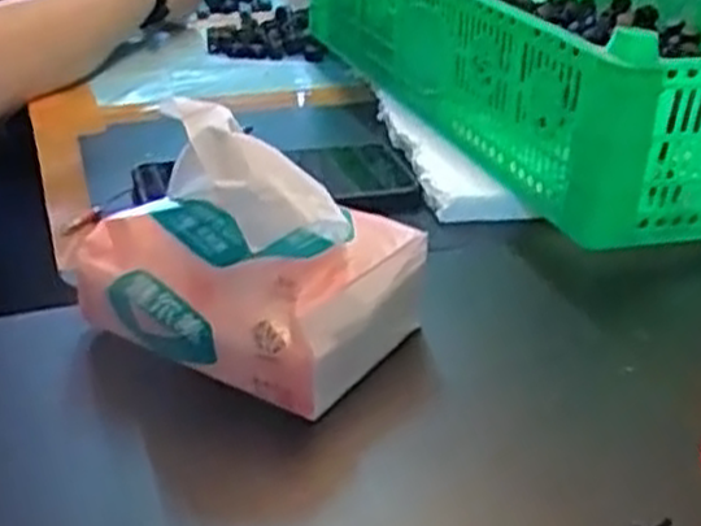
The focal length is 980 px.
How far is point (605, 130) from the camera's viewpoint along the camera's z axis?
19.36 inches

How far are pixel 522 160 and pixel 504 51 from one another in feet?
0.22

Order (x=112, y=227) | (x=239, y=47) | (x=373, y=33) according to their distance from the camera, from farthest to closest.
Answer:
(x=239, y=47) → (x=373, y=33) → (x=112, y=227)

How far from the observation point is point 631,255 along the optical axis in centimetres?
53.5

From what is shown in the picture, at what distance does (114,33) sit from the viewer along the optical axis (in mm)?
891

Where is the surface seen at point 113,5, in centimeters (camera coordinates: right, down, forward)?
(-21.2, -23.0, 87.5)

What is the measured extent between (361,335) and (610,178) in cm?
17.0

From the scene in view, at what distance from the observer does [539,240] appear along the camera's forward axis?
1.844 feet

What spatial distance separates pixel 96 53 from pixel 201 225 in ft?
1.62

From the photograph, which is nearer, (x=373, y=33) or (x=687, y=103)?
(x=687, y=103)

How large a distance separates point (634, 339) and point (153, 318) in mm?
223

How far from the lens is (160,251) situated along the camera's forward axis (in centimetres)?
43.3

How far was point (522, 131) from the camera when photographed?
1.914ft

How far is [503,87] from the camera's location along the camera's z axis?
0.59 metres

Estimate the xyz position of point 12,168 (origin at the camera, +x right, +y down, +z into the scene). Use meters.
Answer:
(-0.323, -0.091, 0.931)

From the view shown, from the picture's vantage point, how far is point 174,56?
0.88 m

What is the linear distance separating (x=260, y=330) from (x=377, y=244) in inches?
2.61

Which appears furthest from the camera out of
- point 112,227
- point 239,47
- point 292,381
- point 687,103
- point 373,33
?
point 239,47

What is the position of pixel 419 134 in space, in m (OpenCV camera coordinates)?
(0.047, -0.087, 0.659)

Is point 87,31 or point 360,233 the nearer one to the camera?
point 360,233

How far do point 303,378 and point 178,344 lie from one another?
6.3cm

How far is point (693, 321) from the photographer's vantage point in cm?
51.1

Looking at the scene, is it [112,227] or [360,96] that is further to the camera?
[360,96]
